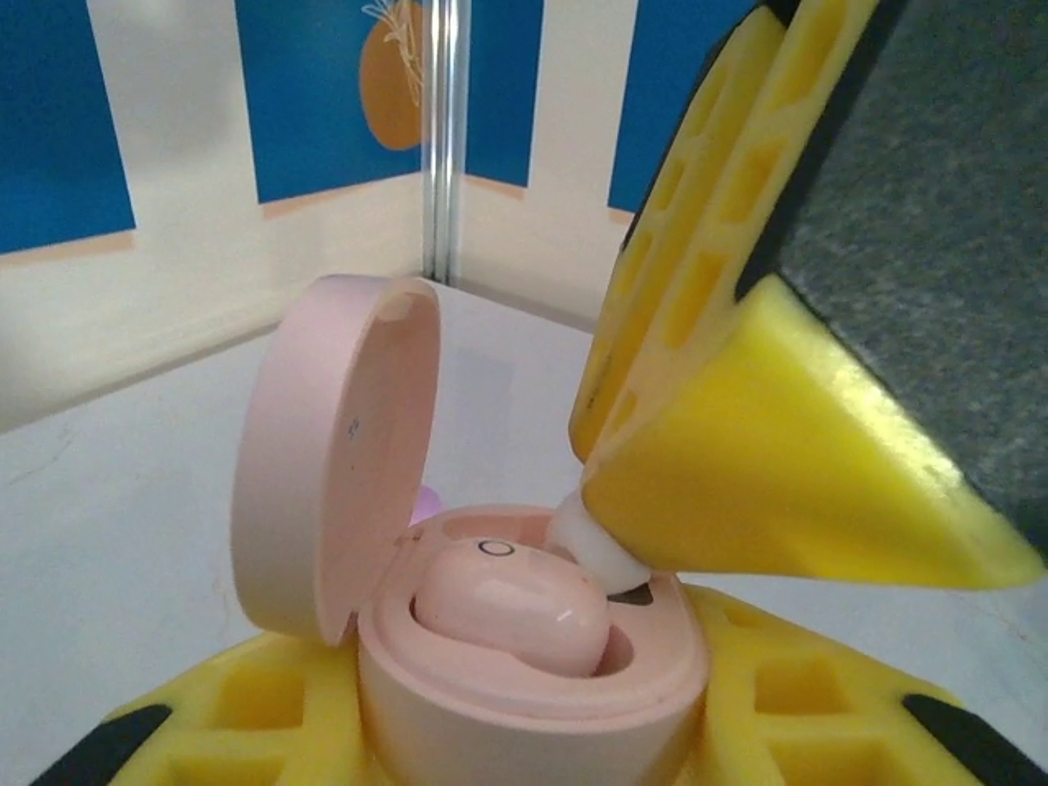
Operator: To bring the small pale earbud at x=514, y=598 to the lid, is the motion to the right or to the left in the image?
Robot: Left
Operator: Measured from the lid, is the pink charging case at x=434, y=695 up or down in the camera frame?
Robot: Down
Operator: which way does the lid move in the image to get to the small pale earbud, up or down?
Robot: Down
